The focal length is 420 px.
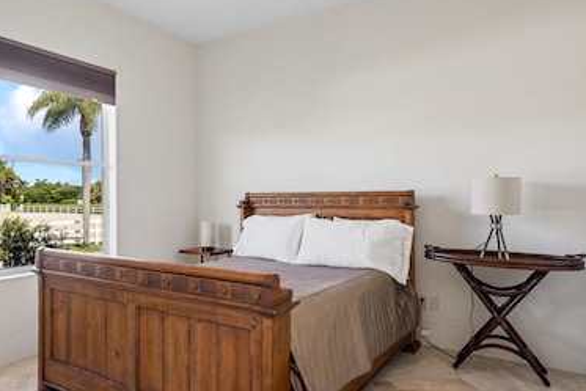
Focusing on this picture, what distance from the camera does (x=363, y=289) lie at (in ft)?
8.17

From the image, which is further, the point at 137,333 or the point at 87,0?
the point at 87,0

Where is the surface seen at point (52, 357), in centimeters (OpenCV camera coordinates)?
(-136, 91, 221)

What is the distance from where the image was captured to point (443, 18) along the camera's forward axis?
132 inches

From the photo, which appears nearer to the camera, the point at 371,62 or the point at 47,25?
the point at 47,25

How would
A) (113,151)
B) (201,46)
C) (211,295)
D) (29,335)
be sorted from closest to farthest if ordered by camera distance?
(211,295), (29,335), (113,151), (201,46)

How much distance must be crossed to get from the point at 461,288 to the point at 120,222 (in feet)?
9.38

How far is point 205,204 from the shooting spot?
4.46 m

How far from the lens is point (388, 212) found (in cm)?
339

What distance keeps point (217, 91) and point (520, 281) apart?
10.5 ft

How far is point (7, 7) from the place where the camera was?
2748 millimetres

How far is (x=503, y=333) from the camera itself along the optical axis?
10.5ft

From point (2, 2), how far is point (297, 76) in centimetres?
241

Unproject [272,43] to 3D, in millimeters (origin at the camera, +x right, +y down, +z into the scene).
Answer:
(-224, -1485, 4084)

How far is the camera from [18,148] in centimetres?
296

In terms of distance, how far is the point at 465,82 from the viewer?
3290mm

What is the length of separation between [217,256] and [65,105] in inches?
77.5

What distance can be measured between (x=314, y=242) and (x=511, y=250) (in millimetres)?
1366

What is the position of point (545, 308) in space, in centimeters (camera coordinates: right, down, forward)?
(169, 77, 304)

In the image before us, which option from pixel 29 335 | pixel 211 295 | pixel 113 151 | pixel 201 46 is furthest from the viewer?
pixel 201 46

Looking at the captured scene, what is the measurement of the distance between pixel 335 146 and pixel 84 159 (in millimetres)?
2210

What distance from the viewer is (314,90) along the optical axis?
3.87m

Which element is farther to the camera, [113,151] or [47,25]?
[113,151]
